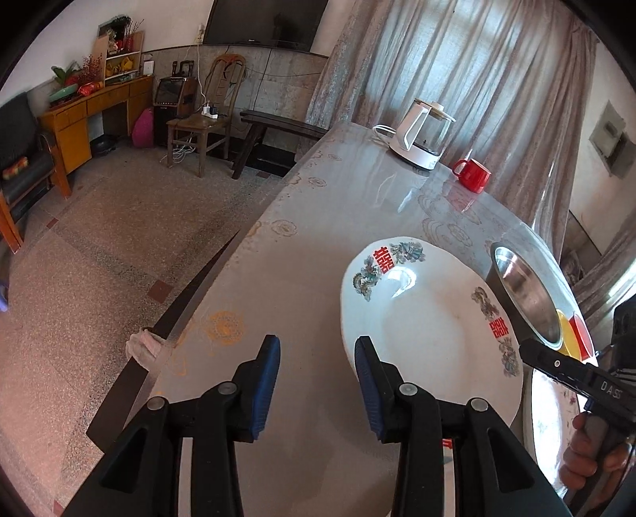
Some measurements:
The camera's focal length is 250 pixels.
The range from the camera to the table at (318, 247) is 23.5 cm.
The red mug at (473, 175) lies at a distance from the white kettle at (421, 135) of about 23.2 cm.
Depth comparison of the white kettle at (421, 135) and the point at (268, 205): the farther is the white kettle at (421, 135).
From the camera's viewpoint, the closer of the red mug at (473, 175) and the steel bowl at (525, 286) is the steel bowl.
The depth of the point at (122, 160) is 151.2 cm.
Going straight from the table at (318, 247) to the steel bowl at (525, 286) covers 32.5 cm.
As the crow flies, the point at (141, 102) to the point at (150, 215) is 144.9 cm.
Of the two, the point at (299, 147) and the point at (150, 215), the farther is the point at (299, 147).
